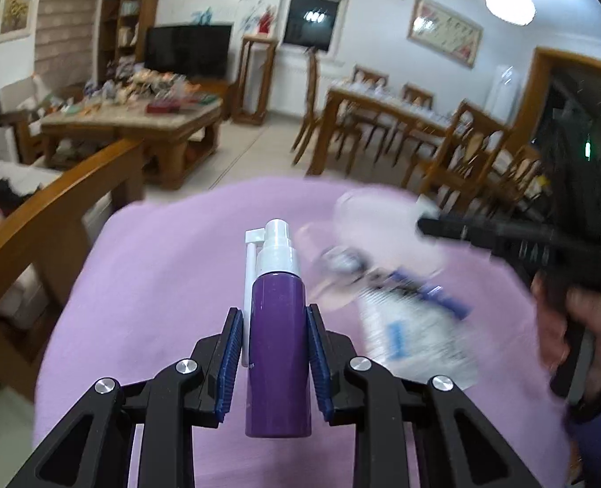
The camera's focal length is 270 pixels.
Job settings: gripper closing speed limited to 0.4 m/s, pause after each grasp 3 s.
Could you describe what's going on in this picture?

A black two-jawed gripper is holding a bottle with a pale spray top above a cloth-covered surface, where a few blurry items lie. At the right, a hand holds another dark device. Behind is a home interior with wooden tables and chairs, a television and framed pictures on the walls.

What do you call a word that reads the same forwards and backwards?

A palindrome.

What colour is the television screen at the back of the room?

The television screen is black.

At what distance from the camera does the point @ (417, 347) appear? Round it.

about 20 centimeters

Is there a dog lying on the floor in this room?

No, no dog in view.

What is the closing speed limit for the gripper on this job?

0.4 m/s

